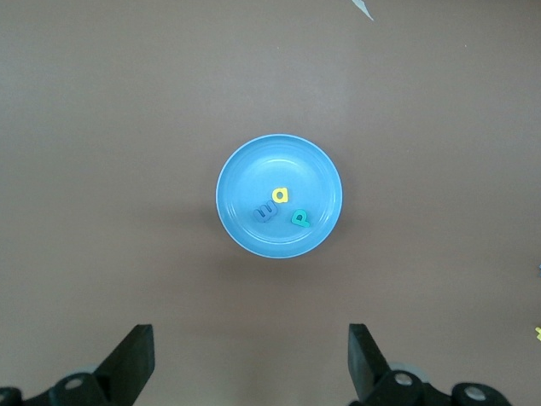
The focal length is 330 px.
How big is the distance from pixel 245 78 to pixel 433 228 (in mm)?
391

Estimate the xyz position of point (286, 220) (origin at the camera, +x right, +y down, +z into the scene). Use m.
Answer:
(0.026, 0.029, 0.541)

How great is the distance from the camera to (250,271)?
0.56 m

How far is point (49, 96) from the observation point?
0.52 m

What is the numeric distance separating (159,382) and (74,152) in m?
0.43

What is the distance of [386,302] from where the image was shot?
22.45 inches

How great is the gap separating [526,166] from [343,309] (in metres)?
0.38

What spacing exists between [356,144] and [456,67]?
0.626 feet

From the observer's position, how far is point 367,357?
0.390ft

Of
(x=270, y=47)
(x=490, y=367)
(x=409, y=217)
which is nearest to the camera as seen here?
(x=270, y=47)

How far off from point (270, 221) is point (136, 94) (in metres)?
0.29

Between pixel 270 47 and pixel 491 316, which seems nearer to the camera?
pixel 270 47

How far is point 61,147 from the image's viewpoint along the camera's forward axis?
0.54 m

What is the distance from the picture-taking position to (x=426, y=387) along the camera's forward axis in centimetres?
10.0

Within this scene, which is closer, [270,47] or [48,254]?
[270,47]

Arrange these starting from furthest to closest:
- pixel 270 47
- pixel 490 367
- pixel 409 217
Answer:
pixel 490 367
pixel 409 217
pixel 270 47

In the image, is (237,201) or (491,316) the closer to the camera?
(237,201)

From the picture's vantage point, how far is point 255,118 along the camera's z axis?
52.3 cm

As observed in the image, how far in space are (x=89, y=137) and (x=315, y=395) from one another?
0.60 m

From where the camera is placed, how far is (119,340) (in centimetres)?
58.8

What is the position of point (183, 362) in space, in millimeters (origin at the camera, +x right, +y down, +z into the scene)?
(-157, 290, 596)

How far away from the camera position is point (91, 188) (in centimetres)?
54.5

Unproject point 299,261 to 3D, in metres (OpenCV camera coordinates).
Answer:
(0.049, 0.099, 0.560)
